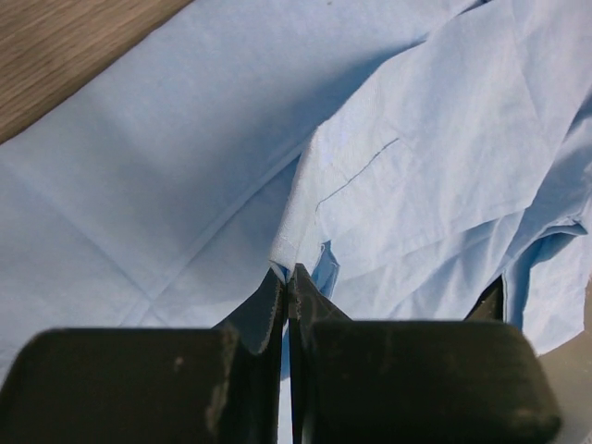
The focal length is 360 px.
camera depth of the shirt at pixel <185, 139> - 18.5 cm
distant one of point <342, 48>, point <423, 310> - Point <423, 310>
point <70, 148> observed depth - 16.3 cm
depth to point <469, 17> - 24.3 cm
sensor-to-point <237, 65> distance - 18.9 cm
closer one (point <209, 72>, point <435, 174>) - Point <209, 72>
